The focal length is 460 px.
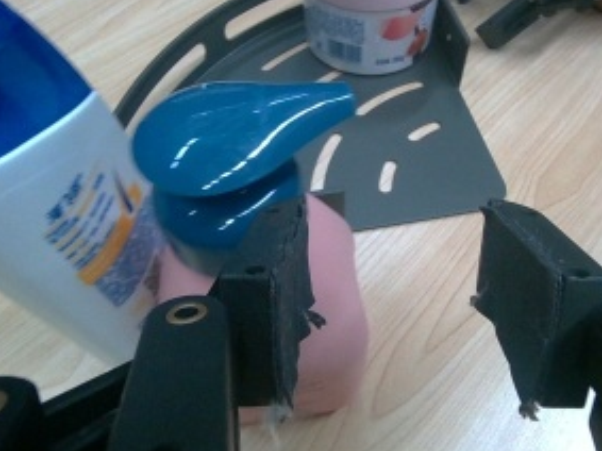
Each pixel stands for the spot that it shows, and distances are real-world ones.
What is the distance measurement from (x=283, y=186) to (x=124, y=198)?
67mm

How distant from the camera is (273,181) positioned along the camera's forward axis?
99 millimetres

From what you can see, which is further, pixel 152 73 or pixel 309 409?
pixel 152 73

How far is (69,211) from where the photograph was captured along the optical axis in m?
0.126

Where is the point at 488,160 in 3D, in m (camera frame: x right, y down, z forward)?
(0.115, -0.040, 0.272)

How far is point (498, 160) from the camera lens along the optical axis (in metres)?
0.274

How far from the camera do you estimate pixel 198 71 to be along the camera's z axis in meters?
0.326

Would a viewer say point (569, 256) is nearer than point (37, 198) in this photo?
Yes

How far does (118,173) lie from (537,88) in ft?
0.935

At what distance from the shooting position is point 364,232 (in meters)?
0.254

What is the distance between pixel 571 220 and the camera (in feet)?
0.808

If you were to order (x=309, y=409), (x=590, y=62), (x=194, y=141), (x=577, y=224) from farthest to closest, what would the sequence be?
(x=590, y=62), (x=577, y=224), (x=309, y=409), (x=194, y=141)

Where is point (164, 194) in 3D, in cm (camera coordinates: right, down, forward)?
(-3.4, -0.8, 12.2)

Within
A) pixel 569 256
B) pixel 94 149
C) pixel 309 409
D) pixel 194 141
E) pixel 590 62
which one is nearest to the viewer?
pixel 569 256

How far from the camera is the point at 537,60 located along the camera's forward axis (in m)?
0.322

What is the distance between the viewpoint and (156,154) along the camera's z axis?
4.22 inches

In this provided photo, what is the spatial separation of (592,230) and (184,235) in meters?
0.233

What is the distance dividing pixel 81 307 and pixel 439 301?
15.9cm

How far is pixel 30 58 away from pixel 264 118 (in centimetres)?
5.4

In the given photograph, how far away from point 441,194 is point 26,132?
0.208 meters

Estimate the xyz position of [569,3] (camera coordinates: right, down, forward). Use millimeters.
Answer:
(183, -153, 294)

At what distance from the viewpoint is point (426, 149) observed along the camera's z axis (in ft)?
0.925

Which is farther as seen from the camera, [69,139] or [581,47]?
[581,47]
